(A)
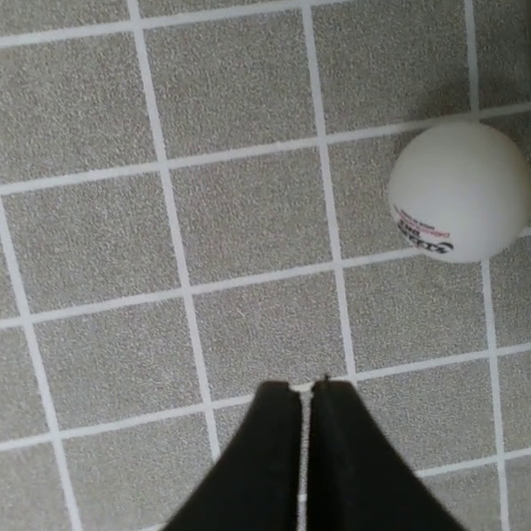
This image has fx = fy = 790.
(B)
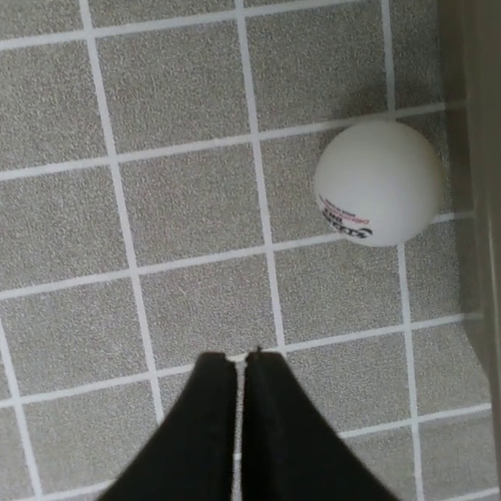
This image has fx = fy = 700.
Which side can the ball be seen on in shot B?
right

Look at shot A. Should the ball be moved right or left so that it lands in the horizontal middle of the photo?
left

